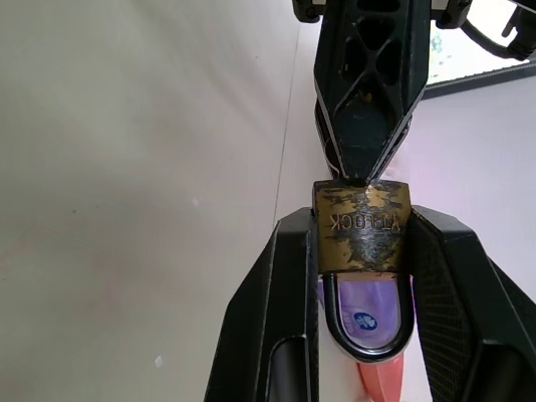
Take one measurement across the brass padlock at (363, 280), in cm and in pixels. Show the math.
Actual size ≈ 4.2 cm
Edge pixels: (361, 186), (366, 362)
Size in pixels = √((366 - 361)² + (362 - 186)²) = 176 px
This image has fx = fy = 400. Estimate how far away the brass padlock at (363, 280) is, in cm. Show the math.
Depth = focal length × actual size / size in pixels = 400 × 4.2 / 176 = 9.5 cm
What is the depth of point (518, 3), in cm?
13.7
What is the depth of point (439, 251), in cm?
7.4
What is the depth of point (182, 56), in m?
0.274
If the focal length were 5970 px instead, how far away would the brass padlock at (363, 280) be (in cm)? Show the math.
Depth = focal length × actual size / size in pixels = 5970 × 4.2 / 176 = 142.5 cm
